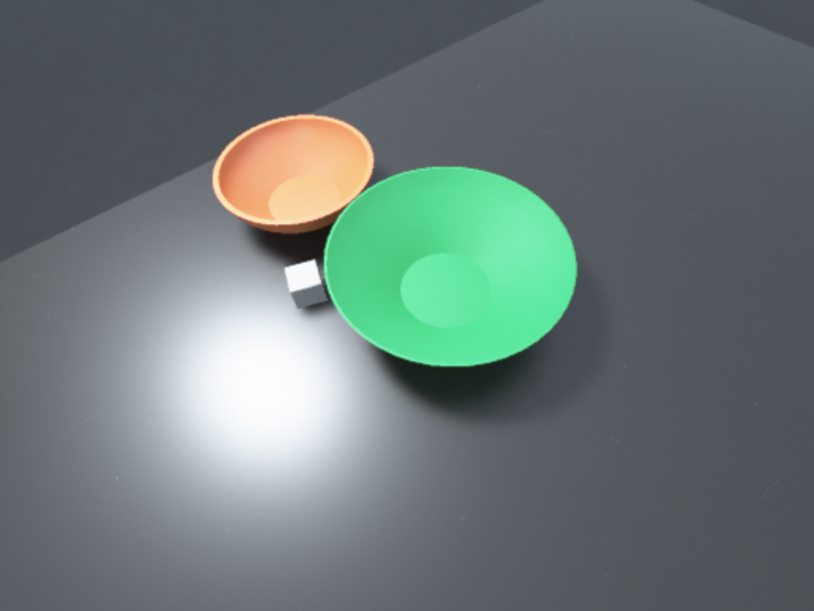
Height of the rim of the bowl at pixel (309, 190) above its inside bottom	39 millimeters
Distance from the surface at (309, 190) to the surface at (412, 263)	128 millimeters
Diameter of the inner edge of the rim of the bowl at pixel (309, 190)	124 millimeters
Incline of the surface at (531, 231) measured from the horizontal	44 degrees
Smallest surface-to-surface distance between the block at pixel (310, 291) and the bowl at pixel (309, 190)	27 millimeters
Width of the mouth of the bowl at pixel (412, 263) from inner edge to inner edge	169 millimeters
